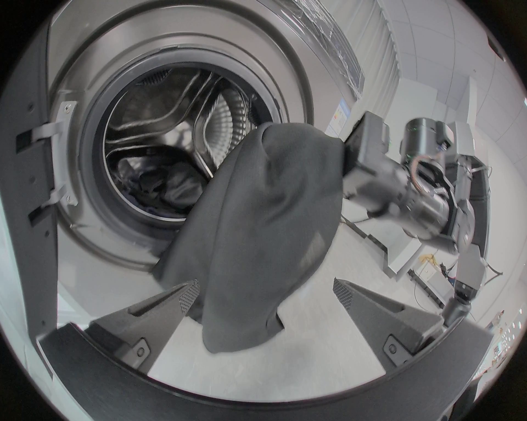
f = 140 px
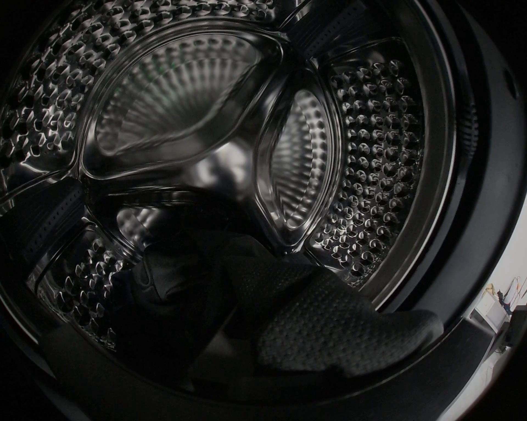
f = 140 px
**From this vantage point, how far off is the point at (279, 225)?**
29.6 cm

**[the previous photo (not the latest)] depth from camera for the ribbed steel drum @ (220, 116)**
40.9 cm

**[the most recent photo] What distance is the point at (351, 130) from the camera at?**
23.5 cm

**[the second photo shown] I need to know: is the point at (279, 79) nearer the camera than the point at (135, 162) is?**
Nope

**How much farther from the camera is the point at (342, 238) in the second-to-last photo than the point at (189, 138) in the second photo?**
143.2 cm

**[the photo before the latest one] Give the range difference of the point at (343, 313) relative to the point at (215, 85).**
27.9 cm

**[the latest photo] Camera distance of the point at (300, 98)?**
21.4 cm

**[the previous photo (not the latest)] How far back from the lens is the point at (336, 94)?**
22.4 cm

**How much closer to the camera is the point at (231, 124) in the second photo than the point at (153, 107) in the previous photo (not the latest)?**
10.6 cm

